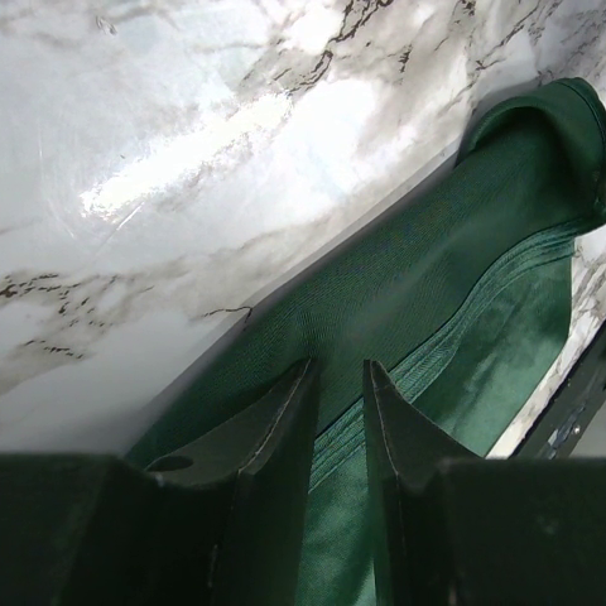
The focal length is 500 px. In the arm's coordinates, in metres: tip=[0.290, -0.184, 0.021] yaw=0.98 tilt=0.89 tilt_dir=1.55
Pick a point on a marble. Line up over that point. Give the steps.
Marble: pixel (159, 154)
Spot straight below the gripper: (327, 365)
Offset right in the image ≈ -0.040 m
Offset up in the image ≈ 0.067 m
Image right, in the arm's axes = (cos(yaw), sin(yaw)) = (cos(0.98), sin(0.98)) = (0.557, 0.830)
Image up, in the arm's axes = (-sin(yaw), cos(yaw)) = (-0.830, 0.557)
Move = offset right × image right + offset up × image up = -0.040 × (0.557, 0.830) + 0.067 × (-0.830, 0.557) = (-0.078, 0.004) m
New position = tip + move = (0.290, -0.184) + (-0.078, 0.004) = (0.212, -0.180) m
Distance to move = √((-0.078)² + 0.004²) = 0.078 m
Lined up to begin with (within 0.02 m)? 0.078 ≥ 0.02, so no
